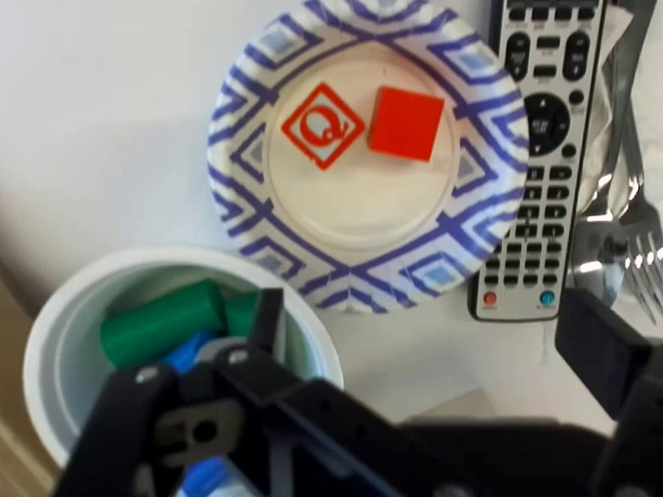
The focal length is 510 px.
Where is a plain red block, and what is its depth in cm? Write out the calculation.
Pixel: (407, 124)
Opposite edges: (397, 158), (413, 91)
Size in the image = sqrt((413 - 397)^2 + (158 - 91)^2) = 69 px
Actual size: about 3.2 cm
Distance = focal length * actual size / size in the image = 510 * 3.2 / 69 = 23.7 cm
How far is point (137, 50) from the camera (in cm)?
25.1
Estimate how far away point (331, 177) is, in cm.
26.9
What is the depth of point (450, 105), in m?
0.254
